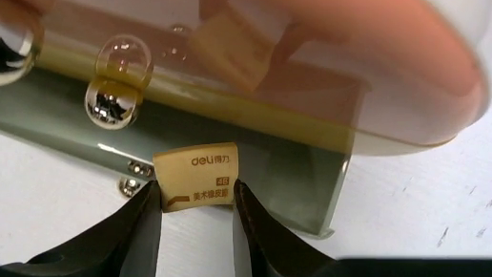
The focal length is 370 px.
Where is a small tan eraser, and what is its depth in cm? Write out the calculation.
Pixel: (195, 175)
Edges: (159, 182), (237, 171)
Apparent span = √((237 - 159)² + (182 - 171)²) = 79 px
True span ≈ 3.0 cm
Distance = focal length · true span / apparent span = 370 · 3.0 / 79 = 14.1 cm
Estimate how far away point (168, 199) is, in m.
0.142
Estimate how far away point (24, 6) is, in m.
0.079
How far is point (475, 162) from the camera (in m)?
0.256
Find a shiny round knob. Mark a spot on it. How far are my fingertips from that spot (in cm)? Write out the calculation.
Where the fingertips would meet: pixel (198, 191), depth ≈ 14.9 cm
Shiny round knob: pixel (112, 103), depth ≈ 14.5 cm
Forward = object depth - fingertip depth = 14.5 - 14.9 = -0.4 cm
Right of the fingertips ≈ -3.3 cm
Down from the fingertips ≈ -3.5 cm
Distance = √(forward² + right² + down²) = √((-0.4)² + (-3.3)² + (-3.5)²) = 4.8 cm
